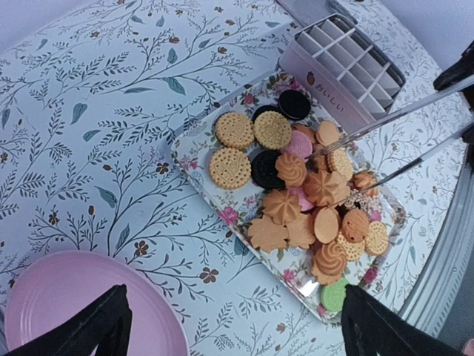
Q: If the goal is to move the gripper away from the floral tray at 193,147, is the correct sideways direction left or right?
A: Right.
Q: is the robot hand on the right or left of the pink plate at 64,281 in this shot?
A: Right.
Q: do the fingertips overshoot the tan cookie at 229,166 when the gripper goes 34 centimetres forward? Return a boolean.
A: True
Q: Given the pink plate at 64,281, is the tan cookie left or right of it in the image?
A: Right.
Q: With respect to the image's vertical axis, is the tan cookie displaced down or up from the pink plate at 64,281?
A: Up.
